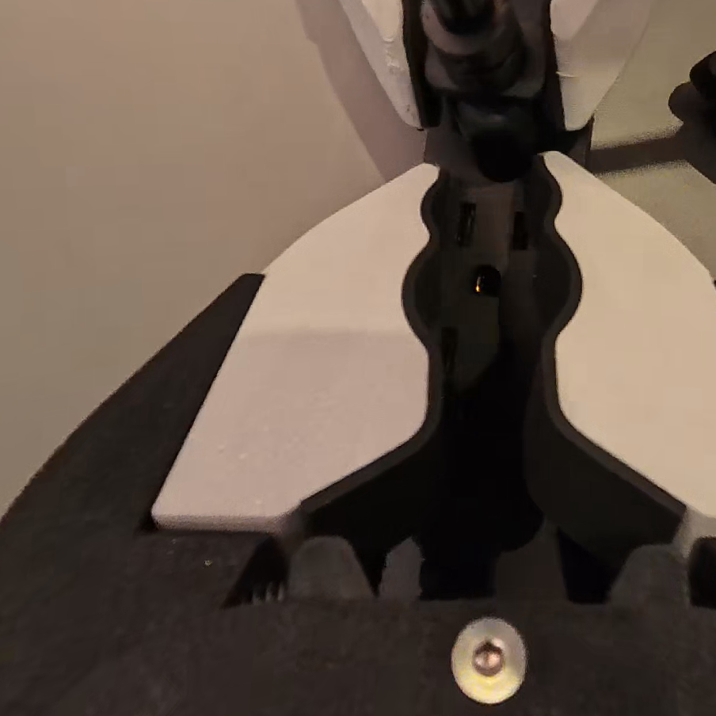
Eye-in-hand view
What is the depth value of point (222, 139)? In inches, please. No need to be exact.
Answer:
I'd say 7 in.
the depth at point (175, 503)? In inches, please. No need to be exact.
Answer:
Roughly 3 in.
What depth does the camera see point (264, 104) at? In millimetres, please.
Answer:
Around 175 mm.
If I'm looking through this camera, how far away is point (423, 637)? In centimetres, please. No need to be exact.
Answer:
About 6 cm.
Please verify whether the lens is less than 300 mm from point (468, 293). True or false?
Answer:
True
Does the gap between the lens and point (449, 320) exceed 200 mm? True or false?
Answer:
False
